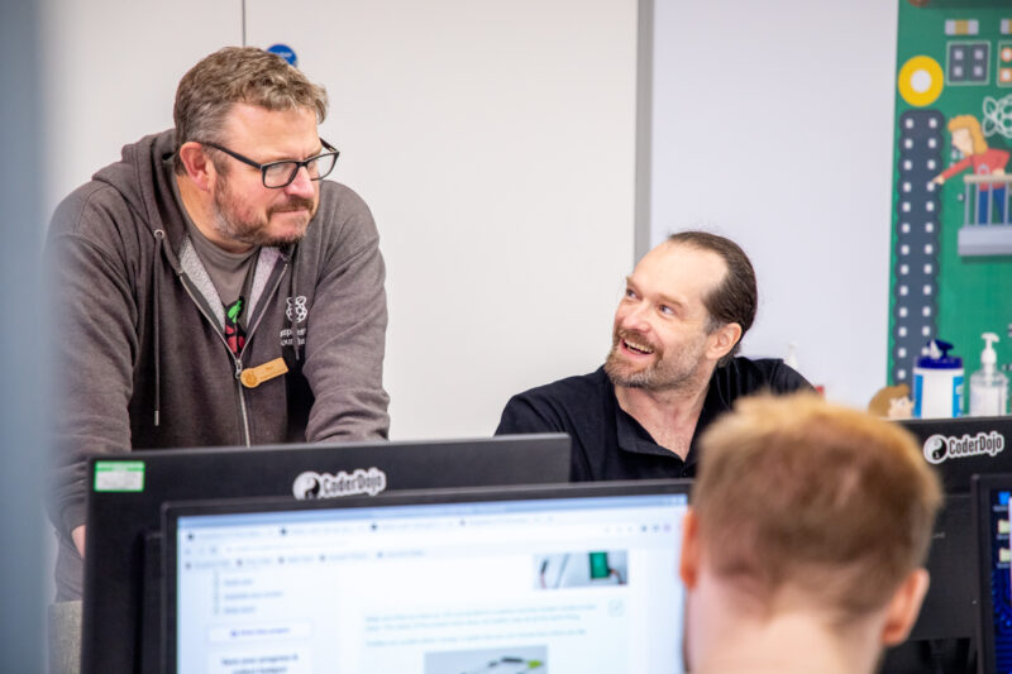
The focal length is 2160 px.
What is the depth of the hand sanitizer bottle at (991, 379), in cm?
464.7
